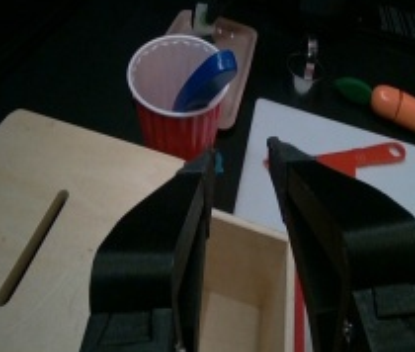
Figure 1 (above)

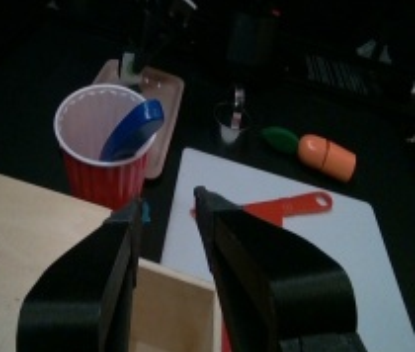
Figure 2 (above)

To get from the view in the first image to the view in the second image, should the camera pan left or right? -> right
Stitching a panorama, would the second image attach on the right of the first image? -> yes
